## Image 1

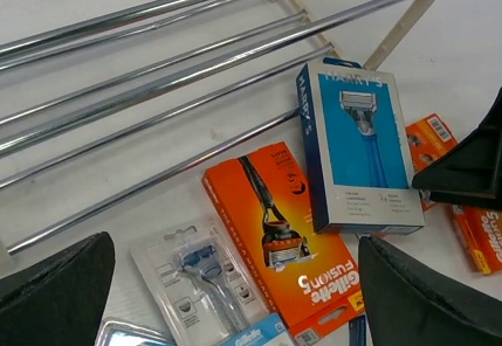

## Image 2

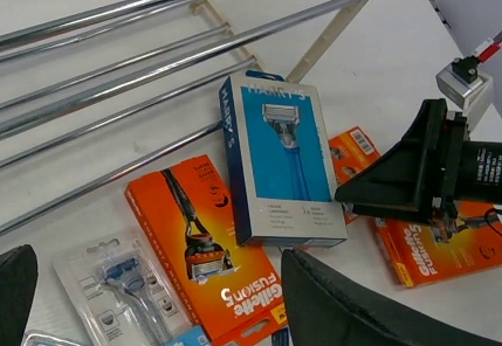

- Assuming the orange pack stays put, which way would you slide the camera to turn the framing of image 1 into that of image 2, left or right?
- Right.
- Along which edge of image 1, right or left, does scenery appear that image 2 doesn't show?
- Left.
